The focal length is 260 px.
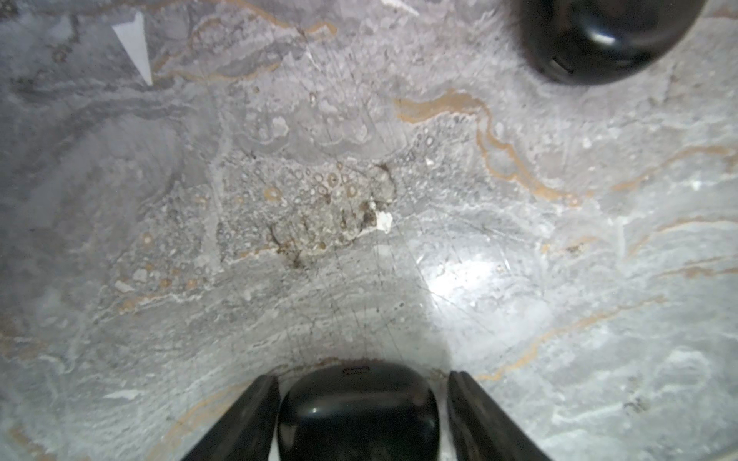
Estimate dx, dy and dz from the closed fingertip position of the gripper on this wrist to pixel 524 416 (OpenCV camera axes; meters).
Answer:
(0.064, 0.016, 0.006)

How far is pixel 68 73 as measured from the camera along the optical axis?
0.077m

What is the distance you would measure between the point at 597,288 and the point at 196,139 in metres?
0.149

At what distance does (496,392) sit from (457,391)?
0.027 meters

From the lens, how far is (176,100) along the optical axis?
7.9cm

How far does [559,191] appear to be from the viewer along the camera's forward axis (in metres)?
0.090

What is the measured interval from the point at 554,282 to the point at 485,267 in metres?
0.027

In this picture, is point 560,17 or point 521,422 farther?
point 521,422

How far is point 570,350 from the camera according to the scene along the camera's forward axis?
99 millimetres

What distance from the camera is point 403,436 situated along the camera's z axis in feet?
0.256

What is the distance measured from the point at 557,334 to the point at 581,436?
0.044m

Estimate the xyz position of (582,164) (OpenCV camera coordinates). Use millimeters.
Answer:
(77, -23, 90)

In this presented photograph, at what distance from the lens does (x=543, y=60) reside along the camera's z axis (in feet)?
0.258

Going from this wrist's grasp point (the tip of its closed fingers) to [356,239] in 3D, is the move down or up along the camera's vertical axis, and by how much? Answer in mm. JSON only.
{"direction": "up", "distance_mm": 49}

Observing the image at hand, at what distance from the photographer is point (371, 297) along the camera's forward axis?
0.092 meters

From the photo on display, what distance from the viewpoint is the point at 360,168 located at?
8.5 cm

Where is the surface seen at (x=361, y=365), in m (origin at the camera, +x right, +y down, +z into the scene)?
(0.000, 0.043, 0.091)

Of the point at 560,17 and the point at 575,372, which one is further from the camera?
the point at 575,372

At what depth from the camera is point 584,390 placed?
102 mm

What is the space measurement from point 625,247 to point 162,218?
163mm

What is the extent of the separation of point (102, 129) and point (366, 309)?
9.9 cm

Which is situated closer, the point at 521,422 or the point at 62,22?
the point at 62,22

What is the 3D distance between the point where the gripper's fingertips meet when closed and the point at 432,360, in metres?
0.027

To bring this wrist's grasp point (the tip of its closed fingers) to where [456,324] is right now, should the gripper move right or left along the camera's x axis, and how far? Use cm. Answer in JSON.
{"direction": "right", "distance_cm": 3.4}

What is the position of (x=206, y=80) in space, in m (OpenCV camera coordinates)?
(-0.048, -0.045, 0.079)
